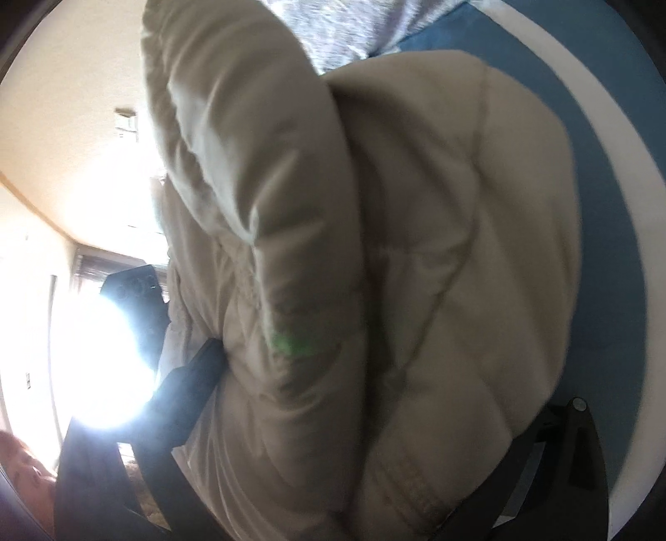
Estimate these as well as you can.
The surface at column 146, row 178 vs the surface at column 206, row 353, which is nearer the lens?
(A) the surface at column 146, row 178
(B) the surface at column 206, row 353
Answer:
(B)
What's the range from the camera to the surface at column 190, row 395?
(A) 73mm
(B) 113mm
Answer:
(A)
Depth estimate for the surface at column 199, row 340, please.
(A) 76mm
(B) 50mm
(C) 115mm
(D) 33mm
Answer:
(C)
